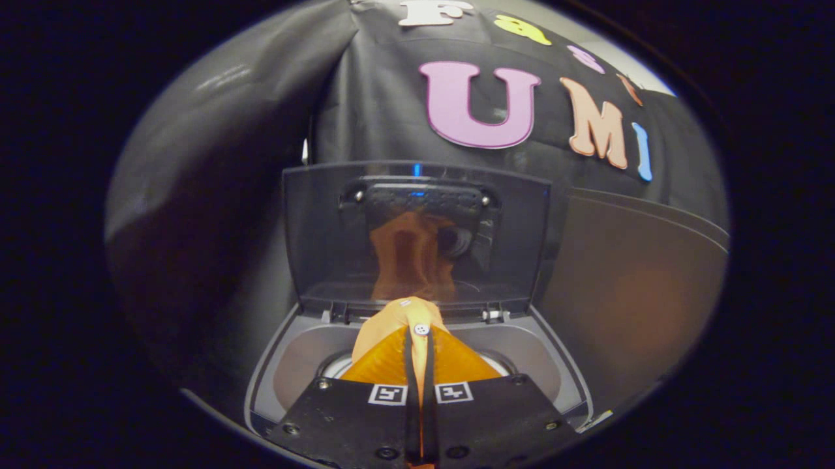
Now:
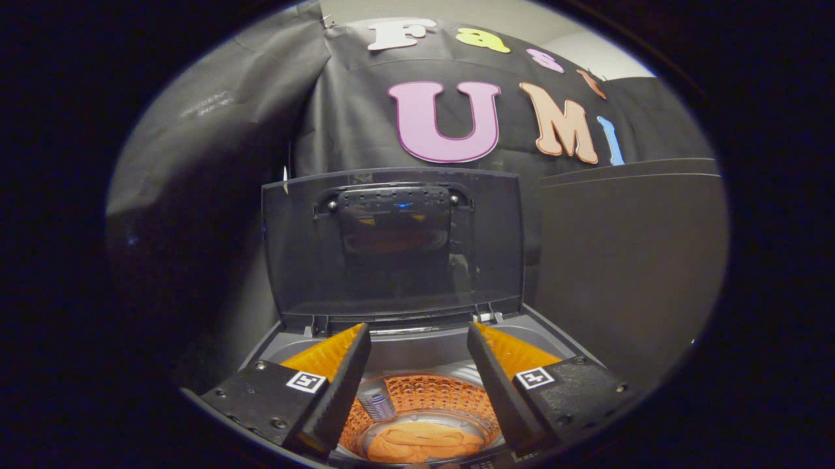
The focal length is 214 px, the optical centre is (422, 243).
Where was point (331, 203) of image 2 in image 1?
[358, 194]
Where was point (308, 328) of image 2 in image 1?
[326, 313]
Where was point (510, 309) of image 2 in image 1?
[517, 309]
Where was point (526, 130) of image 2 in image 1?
[561, 125]
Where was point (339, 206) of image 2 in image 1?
[367, 198]
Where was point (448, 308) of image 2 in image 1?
[462, 303]
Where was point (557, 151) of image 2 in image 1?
[589, 151]
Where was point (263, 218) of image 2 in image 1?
[284, 204]
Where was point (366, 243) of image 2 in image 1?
[392, 236]
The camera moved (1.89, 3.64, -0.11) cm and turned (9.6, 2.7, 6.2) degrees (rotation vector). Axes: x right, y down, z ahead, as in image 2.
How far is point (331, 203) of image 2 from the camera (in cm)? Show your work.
In image 1: (358, 194)
Lens distortion: too large to triangulate
Depth by eye ≈ 22.6 cm
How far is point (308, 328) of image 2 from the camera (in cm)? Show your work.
In image 1: (326, 313)
Lens distortion: too large to triangulate
Depth by eye ≈ 22.0 cm
